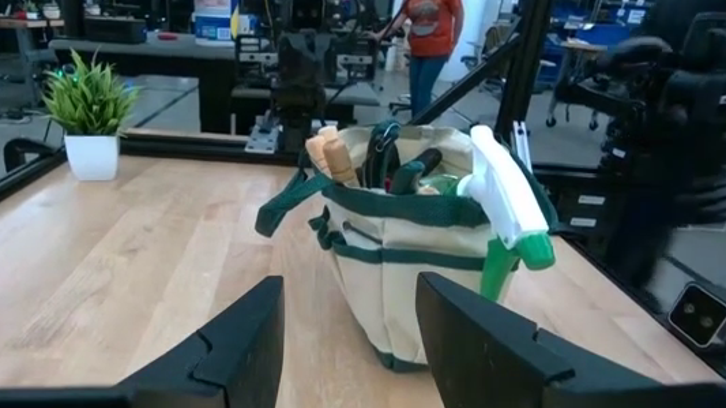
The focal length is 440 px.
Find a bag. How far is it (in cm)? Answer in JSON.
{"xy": [394, 236], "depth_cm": 27.9}
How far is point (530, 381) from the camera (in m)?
0.06
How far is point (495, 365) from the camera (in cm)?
7.0
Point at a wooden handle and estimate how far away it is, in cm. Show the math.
Location: (337, 154)
Endpoints: (332, 141), (347, 186)
Size in pixels = √((347 − 332)² + (186 − 141)²) = 47 px
Physical size ≈ 3.2 cm
Distance = focal length × physical size / size in pixels = 440 × 3.2 / 47 = 30.0 cm
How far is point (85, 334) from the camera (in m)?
0.34
